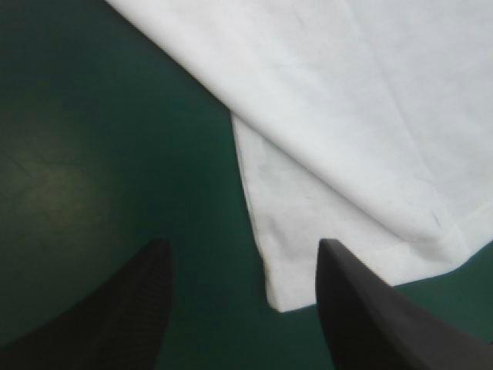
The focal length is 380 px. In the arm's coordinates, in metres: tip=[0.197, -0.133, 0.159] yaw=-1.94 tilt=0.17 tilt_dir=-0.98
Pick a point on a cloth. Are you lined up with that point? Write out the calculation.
Cloth: at (358, 99)
Going straight down, the gripper lands at: (229, 191)
Gap right in the picture ≈ 0.069 m
Gap up in the picture ≈ 0.045 m
Picture right, in the arm's axes = (cos(yaw), sin(yaw)) = (cos(-1.94), sin(-1.94)) = (-0.361, -0.933)
Picture up, in the arm's axes = (-sin(yaw), cos(yaw)) = (0.933, -0.361)
Move = gap right × picture right + gap up × picture up = 0.069 × (-0.361, -0.933) + 0.045 × (0.933, -0.361) = (0.017, -0.081) m
Goal = tip + move = (0.197, -0.133) + (0.017, -0.081) = (0.214, -0.214) m
Distance to move = √(0.017² + (-0.081)²) = 0.083 m
Lined up (within 0.02 m)? 0.083 ≥ 0.02, so no
